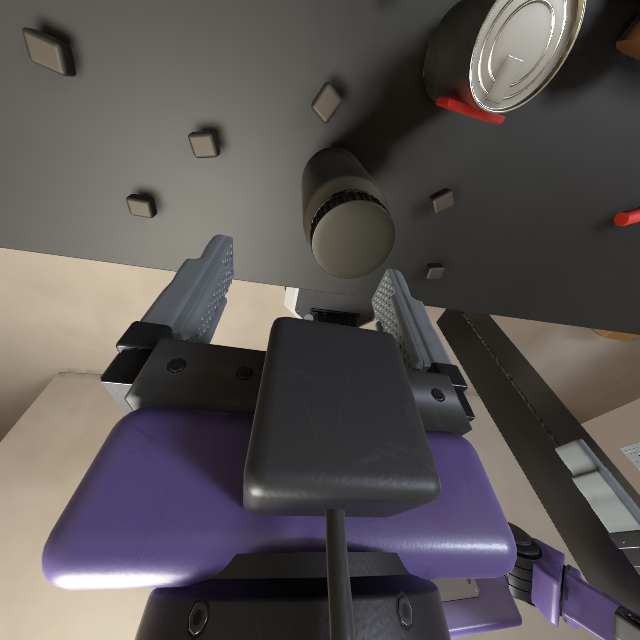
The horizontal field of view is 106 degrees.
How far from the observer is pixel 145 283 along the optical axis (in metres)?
1.26

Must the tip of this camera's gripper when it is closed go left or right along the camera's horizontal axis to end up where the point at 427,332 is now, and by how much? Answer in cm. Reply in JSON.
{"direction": "right", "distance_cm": 5.8}

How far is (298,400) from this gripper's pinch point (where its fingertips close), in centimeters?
12.2

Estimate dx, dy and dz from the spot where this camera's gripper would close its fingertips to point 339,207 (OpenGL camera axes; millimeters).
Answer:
(20, 46, -9)

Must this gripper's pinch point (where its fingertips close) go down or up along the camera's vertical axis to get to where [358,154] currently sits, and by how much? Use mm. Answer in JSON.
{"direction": "up", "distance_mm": 162}

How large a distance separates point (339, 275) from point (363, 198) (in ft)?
0.20

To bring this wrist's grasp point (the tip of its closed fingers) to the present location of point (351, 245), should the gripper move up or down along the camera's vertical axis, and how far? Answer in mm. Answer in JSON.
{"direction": "up", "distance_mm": 27}

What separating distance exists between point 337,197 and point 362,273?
63mm

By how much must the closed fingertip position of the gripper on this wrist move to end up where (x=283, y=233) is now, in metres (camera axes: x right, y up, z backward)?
(-0.045, 0.092, -0.185)

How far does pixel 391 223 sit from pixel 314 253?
61 millimetres

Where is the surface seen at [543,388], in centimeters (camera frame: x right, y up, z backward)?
(64.0, -19.6, -68.6)

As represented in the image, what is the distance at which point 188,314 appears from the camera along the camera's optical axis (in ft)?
0.30

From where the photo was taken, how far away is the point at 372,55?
0.741 ft

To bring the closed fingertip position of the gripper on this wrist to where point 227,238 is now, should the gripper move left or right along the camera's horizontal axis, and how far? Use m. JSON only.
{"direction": "left", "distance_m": 0.045}

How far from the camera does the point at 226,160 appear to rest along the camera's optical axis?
27.6 cm

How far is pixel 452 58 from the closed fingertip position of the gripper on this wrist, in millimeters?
211

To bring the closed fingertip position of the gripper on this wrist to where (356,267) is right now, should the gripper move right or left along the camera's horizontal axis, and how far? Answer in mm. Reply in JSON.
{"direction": "right", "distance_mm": 37}

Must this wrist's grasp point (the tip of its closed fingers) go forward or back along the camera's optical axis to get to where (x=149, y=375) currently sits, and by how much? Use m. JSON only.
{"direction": "back", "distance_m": 0.094}

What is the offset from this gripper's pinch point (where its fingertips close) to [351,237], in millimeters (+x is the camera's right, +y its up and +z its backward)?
(30, 31, -25)

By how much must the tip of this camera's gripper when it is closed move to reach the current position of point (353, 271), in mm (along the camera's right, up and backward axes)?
(35, 10, -46)
